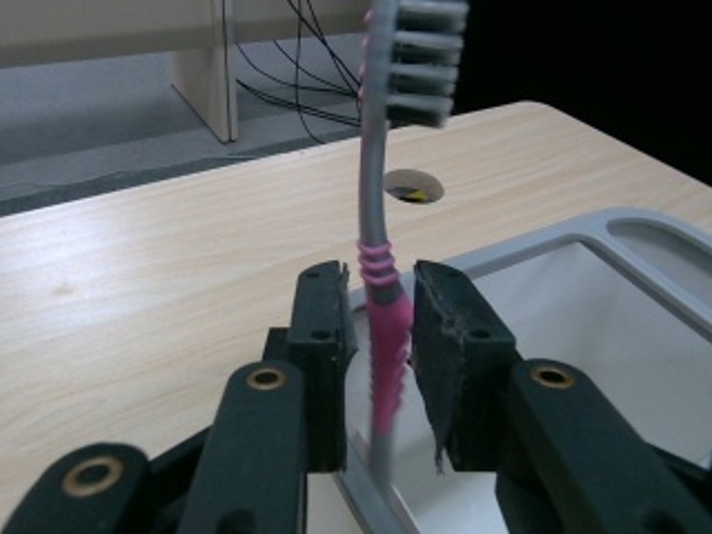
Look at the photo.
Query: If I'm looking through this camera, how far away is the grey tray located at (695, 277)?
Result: Depth: 16.4 centimetres.
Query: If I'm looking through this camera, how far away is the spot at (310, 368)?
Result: Depth: 7.7 centimetres.
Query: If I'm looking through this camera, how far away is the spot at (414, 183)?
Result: Depth: 39.7 centimetres.
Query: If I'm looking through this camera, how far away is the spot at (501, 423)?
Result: Depth: 7.6 centimetres.
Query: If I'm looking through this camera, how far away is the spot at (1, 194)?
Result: Depth: 133.6 centimetres.
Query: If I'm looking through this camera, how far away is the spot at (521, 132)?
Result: Depth: 48.8 centimetres.
